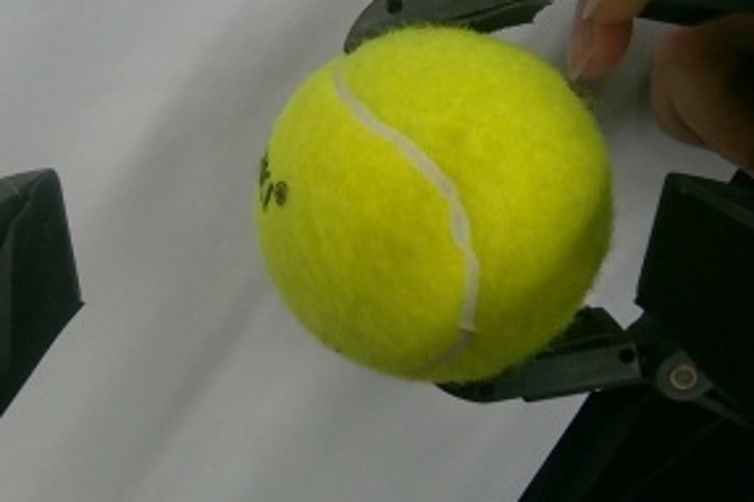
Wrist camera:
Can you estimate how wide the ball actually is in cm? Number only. 6.0
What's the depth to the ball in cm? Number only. 8.4
